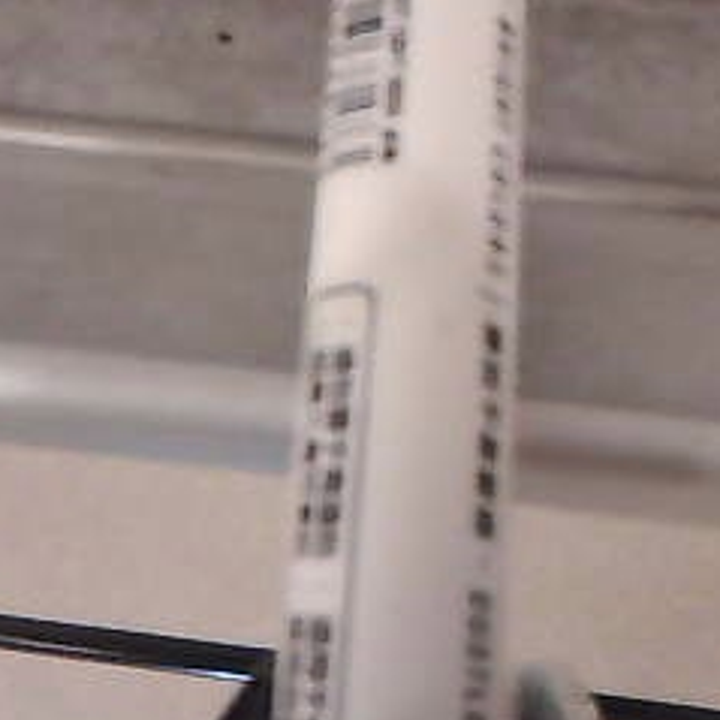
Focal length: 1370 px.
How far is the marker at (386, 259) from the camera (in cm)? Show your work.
Real size ≈ 1.5 cm
Edge pixels: (308, 256), (518, 265)
Size in the image = sqrt((518 - 308)^2 + (265 - 256)^2) = 210 px
Distance from the camera = focal length * real size / size in the image = 1370 * 1.5 / 210 = 9.8 cm
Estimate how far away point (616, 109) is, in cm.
12.7
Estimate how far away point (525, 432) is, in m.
0.111
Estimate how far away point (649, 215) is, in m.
0.121
